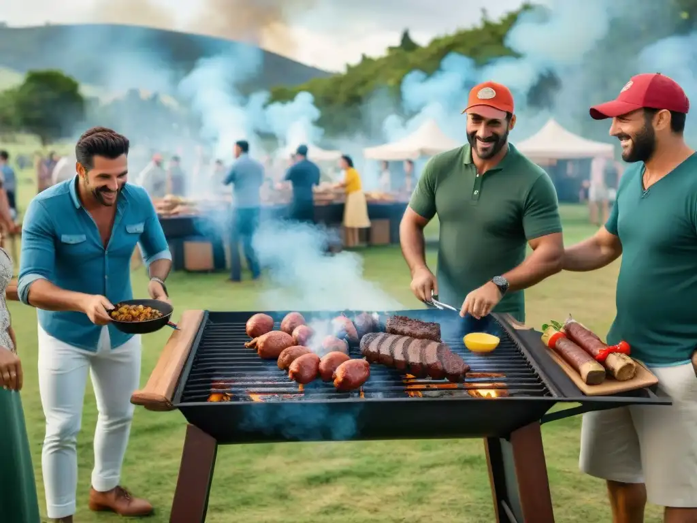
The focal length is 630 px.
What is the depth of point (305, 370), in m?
2.74
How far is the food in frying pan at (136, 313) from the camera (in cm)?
309.8
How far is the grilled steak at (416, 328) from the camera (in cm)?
324.4
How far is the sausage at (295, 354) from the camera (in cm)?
291.2
